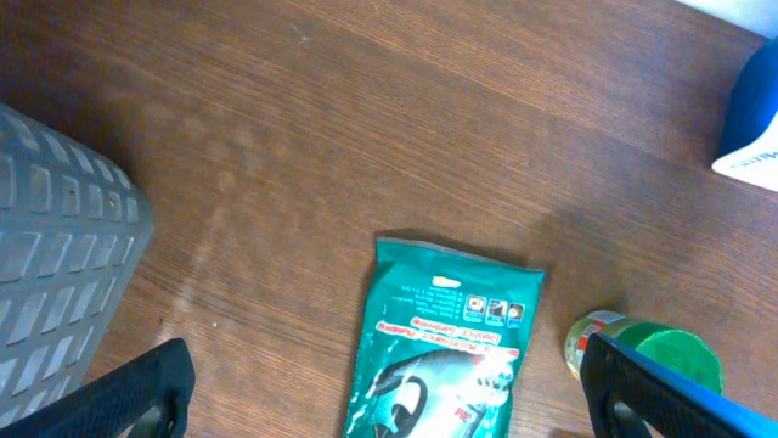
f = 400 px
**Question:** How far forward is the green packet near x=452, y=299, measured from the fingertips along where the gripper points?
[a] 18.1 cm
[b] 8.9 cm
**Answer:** a

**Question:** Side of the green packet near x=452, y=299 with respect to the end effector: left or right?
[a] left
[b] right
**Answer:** b

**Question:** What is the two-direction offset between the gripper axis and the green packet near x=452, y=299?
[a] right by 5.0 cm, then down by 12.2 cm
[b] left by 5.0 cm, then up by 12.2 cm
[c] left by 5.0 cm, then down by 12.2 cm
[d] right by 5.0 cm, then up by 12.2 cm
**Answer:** a

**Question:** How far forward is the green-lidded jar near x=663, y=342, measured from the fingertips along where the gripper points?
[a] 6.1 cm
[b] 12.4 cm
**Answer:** b

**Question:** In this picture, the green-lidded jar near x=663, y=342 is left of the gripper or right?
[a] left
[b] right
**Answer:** b

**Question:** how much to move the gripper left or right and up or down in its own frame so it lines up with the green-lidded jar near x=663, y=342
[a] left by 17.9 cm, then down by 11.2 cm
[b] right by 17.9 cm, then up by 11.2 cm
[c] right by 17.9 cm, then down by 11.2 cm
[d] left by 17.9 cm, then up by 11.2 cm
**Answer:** c

